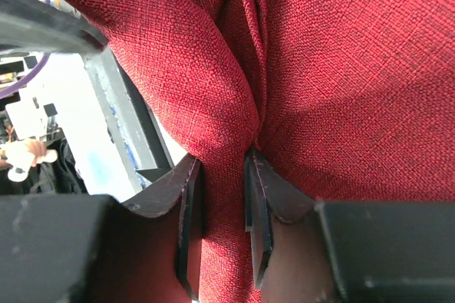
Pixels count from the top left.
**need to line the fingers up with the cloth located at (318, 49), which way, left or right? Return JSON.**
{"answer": "right"}

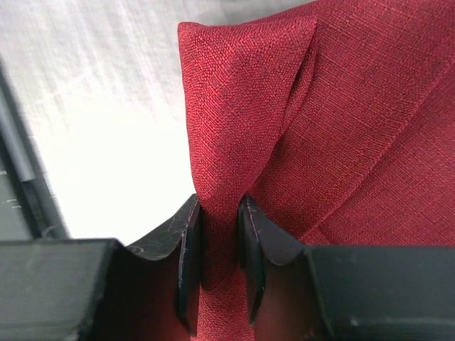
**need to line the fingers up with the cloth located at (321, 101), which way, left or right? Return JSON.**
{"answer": "right"}

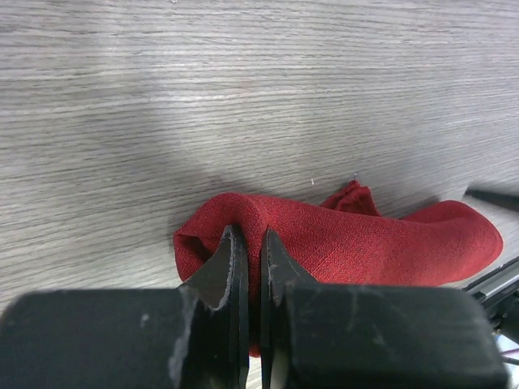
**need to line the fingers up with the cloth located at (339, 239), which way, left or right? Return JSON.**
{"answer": "right"}

